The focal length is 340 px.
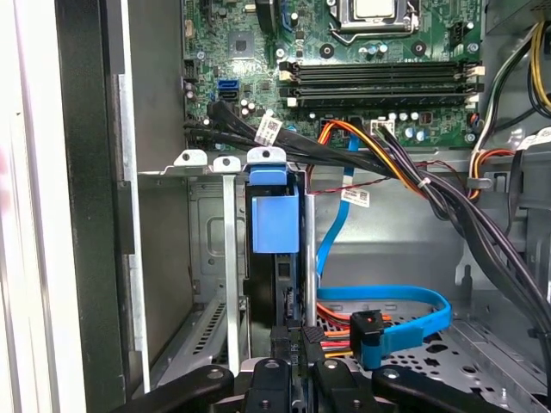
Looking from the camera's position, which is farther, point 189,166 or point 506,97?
point 506,97

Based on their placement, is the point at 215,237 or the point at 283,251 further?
the point at 215,237

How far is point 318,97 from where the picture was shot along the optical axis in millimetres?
270

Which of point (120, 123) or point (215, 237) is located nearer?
point (120, 123)

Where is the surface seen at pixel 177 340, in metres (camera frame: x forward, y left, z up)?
(0.242, 0.068, -0.092)

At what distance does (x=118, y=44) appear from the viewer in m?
0.140

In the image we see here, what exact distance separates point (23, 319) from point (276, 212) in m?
0.327

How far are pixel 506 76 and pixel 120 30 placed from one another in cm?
28.6

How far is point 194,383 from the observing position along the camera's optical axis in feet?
0.321

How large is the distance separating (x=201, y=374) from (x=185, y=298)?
189 millimetres

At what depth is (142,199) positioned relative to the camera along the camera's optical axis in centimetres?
20.5

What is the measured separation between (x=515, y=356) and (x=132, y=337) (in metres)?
0.246

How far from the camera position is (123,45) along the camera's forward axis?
0.141 m

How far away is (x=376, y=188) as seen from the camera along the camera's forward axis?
309mm

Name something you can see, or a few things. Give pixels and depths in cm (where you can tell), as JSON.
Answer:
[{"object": "cables", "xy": [387, 164]}, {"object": "cage", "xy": [207, 225], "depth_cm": 31.4}, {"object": "disk", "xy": [274, 225], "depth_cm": 15.6}]

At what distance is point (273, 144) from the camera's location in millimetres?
227

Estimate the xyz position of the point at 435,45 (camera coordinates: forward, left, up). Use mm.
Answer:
(278, -133, 137)

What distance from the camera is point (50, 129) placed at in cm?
31.7
